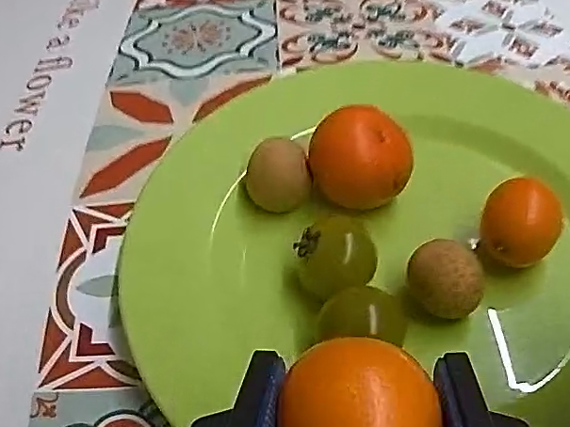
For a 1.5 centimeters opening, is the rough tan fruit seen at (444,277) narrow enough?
No.
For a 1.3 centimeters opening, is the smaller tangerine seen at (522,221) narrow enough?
No.
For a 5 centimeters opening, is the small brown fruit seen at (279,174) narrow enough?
Yes.
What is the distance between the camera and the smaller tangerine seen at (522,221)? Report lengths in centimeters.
Approximately 20.4 centimeters.
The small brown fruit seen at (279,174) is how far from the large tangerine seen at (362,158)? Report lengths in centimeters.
approx 3.2 centimeters
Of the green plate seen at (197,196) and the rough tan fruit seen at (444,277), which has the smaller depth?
It's the rough tan fruit.
